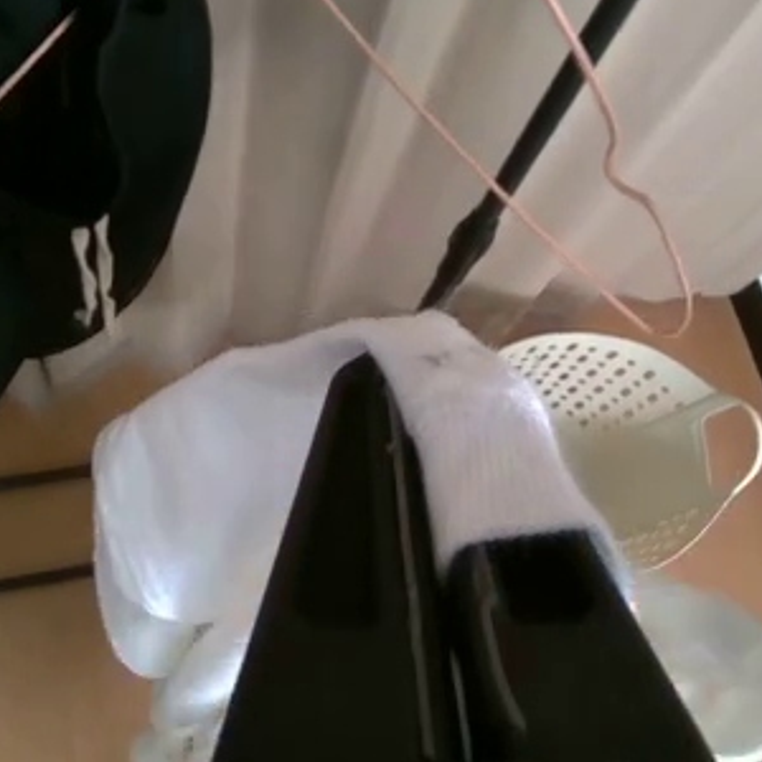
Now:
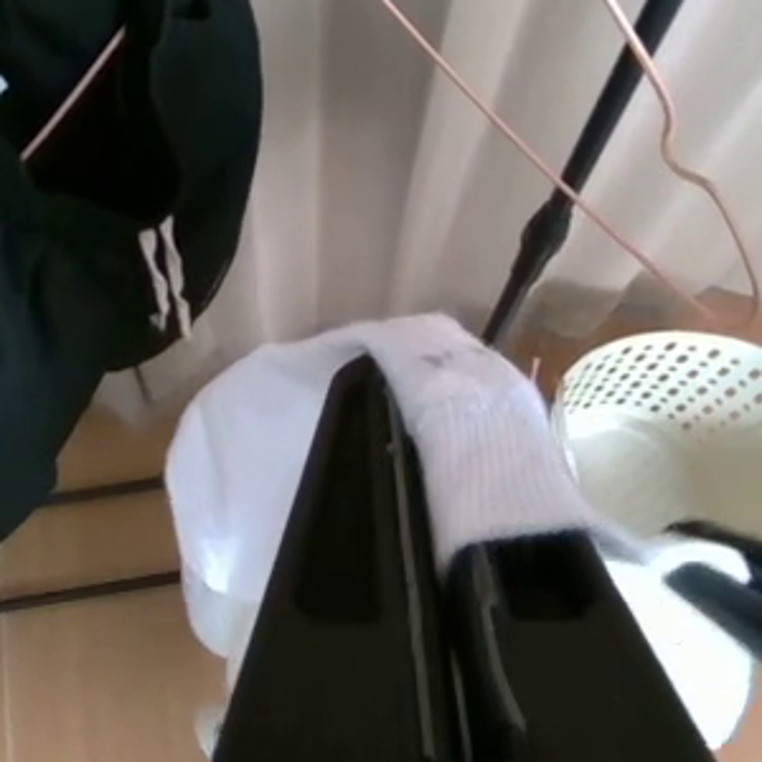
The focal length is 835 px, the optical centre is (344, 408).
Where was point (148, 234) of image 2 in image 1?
[81, 232]
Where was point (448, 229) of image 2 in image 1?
[364, 226]
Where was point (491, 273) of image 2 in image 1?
[413, 275]
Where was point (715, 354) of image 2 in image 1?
[612, 355]
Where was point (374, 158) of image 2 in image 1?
[297, 153]
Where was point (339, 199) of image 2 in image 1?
[258, 191]
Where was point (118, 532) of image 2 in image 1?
[18, 525]
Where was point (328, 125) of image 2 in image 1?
[252, 117]
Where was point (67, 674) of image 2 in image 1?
out of view
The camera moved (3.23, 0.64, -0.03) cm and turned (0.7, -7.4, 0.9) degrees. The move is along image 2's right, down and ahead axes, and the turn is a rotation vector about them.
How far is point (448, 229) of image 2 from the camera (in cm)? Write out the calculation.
Same point in image 1: (364, 226)
Lens distortion: small
With the camera's turn undone = (364, 226) rotated by (-0.7, 7.4, -0.9) degrees = (470, 234)
Shift in x = 470 - 448 = 22 px
Pixels from centre = 470 - 344 = 126 px
Depth = (focal length · move right - pixels from centre · move ahead) / shift = (835 · 3.23 - 126 · (-0.03)) / 22 = (2697.05 - (-3.78)) / 22 = 2700.83 / 22 = 122.8 cm
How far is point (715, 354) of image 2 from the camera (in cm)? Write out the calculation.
Same point in image 1: (612, 355)
Lens distortion: small
With the camera's turn undone = (612, 355) rotated by (-0.7, 7.4, -0.9) degrees = (736, 357)
Shift in x = 736 - 715 = 21 px
Pixels from centre = 736 - 344 = 392 px
Depth = (focal length · move right - pixels from centre · move ahead) / shift = (835 · 3.23 - 392 · (-0.03)) / 21 = (2697.05 - (-11.76)) / 21 = 2708.81 / 21 = 129.0 cm
